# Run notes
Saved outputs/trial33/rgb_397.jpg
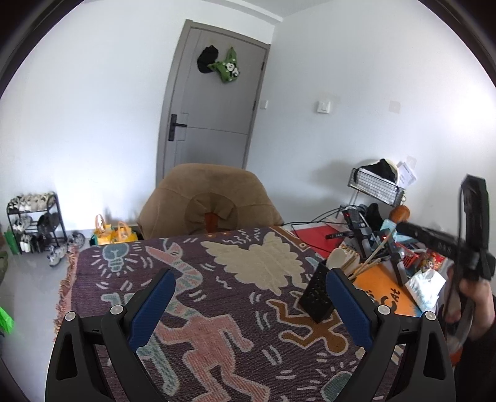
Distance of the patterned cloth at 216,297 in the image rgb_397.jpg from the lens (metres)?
0.370 meters
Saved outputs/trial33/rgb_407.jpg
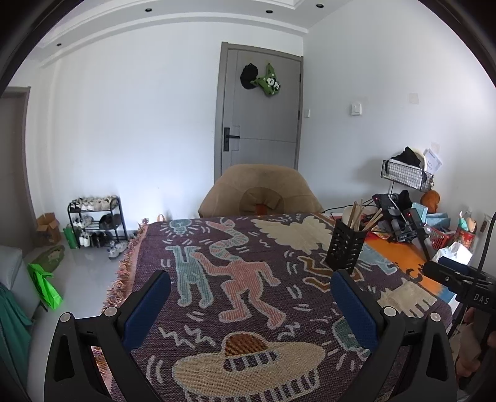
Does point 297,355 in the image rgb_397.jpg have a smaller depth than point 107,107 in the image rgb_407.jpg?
Yes
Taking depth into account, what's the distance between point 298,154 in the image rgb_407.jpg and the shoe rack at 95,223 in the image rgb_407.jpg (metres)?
2.287 meters
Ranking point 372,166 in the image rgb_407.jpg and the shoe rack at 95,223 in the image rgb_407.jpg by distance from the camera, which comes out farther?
The shoe rack at 95,223 in the image rgb_407.jpg
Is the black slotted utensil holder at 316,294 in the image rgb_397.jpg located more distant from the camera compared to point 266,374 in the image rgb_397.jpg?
Yes
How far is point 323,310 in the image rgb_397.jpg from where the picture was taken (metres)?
0.329 meters
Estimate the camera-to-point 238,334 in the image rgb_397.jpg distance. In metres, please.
0.298 meters
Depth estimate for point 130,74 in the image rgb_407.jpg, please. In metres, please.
1.187 meters
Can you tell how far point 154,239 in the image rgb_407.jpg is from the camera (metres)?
0.516 meters
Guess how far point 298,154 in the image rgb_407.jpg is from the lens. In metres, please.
1.934 meters
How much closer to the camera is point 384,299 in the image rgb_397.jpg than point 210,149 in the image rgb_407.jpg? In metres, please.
1.296 meters
